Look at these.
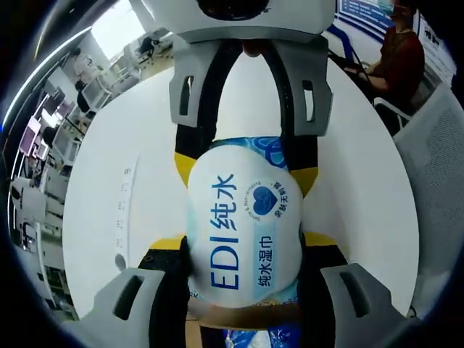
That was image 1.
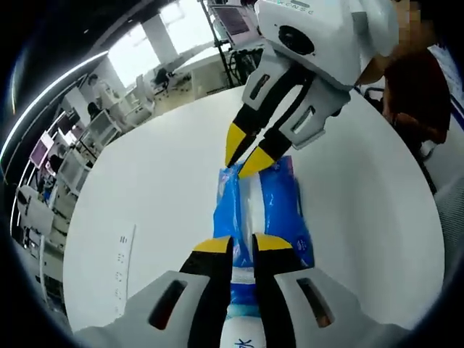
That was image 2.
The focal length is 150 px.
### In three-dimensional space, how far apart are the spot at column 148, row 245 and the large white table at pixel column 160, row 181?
~137 mm.

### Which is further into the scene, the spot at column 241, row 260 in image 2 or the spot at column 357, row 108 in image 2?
The spot at column 357, row 108 in image 2.

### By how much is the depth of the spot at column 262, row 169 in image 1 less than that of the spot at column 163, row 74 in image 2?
3038 mm.

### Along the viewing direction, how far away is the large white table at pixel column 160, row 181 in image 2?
~294 mm.

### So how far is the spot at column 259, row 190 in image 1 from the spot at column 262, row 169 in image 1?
~13 mm.

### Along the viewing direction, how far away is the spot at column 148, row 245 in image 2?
~207 mm.

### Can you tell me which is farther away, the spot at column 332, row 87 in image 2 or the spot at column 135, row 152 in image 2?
The spot at column 135, row 152 in image 2.

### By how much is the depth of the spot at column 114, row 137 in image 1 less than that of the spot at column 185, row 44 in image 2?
2769 mm.

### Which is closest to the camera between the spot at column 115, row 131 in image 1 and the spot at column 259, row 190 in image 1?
The spot at column 259, row 190 in image 1.

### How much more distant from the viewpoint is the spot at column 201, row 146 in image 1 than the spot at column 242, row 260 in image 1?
~24 mm.

